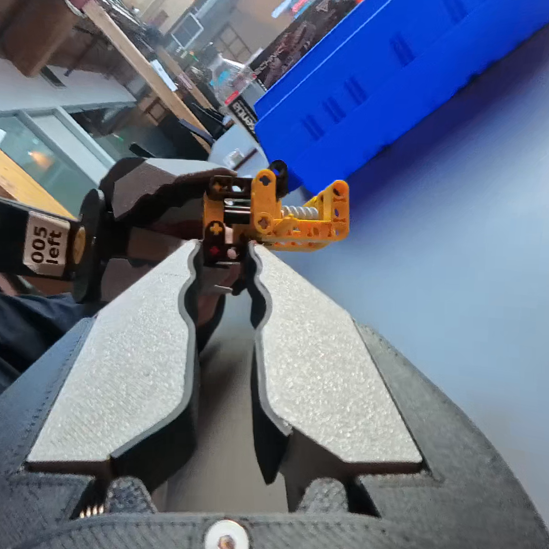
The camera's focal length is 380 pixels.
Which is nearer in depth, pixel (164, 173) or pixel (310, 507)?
Of pixel (164, 173) and pixel (310, 507), the lower depth value goes to pixel (310, 507).
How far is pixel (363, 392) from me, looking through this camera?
The z-distance from the camera to pixel (363, 392) is 79 millimeters.
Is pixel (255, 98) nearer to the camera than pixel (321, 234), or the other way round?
Looking at pixel (321, 234) and pixel (255, 98), what sits nearer the lens is pixel (321, 234).
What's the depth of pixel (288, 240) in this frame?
The z-distance from the camera to pixel (288, 240) is 152 millimeters.
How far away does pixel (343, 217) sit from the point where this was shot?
By my estimate, pixel (343, 217) is 154 millimeters from the camera.
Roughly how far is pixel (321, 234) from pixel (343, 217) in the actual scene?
Between pixel (321, 234) and pixel (343, 217), the distance is 12 millimeters.
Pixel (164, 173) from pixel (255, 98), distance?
From pixel (164, 173) to pixel (255, 98) it is 503 millimeters.
